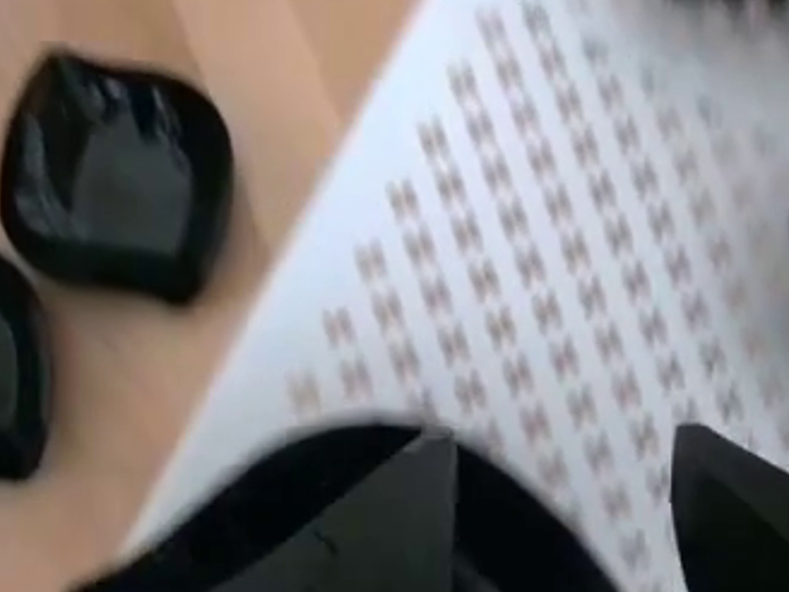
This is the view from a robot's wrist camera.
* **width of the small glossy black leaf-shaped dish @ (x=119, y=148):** 84 millimetres
